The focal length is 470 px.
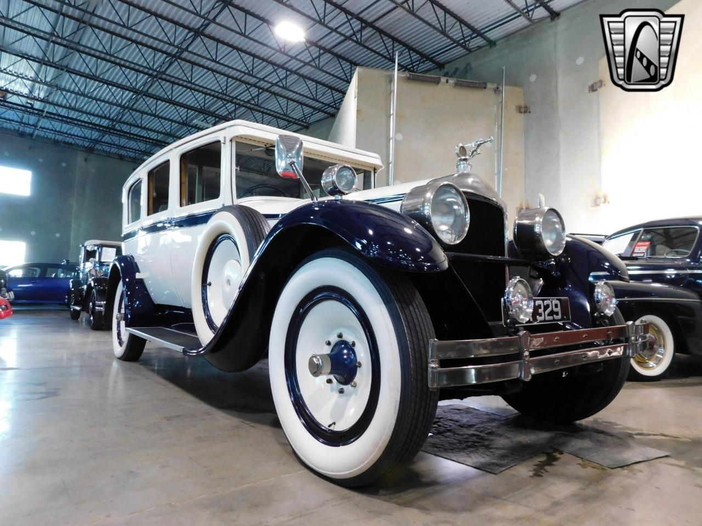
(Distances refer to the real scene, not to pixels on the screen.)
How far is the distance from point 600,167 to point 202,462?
27.8 feet

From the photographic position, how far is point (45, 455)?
1.91 m

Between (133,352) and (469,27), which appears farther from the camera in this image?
(469,27)

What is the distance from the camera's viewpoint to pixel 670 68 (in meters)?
7.15

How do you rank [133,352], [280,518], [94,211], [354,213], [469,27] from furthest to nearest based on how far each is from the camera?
[94,211], [469,27], [133,352], [354,213], [280,518]

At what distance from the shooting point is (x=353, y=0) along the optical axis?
931 centimetres

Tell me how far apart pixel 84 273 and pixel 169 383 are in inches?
272

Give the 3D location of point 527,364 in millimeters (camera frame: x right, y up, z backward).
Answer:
(624, -359, -1648)

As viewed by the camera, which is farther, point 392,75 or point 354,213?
point 392,75

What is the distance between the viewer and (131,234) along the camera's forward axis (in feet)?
14.6

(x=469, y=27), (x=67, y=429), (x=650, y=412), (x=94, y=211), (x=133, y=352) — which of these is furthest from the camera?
(x=94, y=211)

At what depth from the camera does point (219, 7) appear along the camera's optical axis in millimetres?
9734

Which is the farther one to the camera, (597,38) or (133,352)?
(597,38)

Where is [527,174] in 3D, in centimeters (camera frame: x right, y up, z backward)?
(363, 182, -959)

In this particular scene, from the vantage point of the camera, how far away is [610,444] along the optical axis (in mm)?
2223

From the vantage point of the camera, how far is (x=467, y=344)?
152 cm

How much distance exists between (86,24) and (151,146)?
9566 millimetres

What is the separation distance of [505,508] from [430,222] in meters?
1.01

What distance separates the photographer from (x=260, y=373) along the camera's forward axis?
149 inches

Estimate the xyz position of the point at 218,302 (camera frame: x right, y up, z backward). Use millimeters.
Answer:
(-845, -250, -2980)

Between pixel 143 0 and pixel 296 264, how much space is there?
385 inches

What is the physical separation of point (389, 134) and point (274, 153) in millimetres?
6240

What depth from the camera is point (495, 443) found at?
2.19 meters
